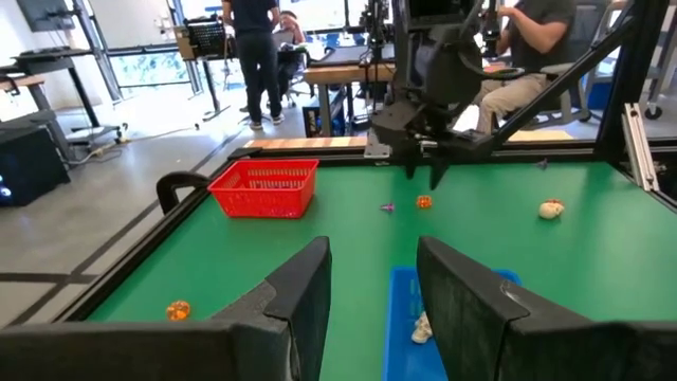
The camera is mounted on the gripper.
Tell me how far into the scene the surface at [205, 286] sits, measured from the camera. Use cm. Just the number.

41.1

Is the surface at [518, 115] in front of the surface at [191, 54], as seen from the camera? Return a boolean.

True

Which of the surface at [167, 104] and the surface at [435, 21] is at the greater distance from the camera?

surface at [167, 104]

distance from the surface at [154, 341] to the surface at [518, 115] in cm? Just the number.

68.8

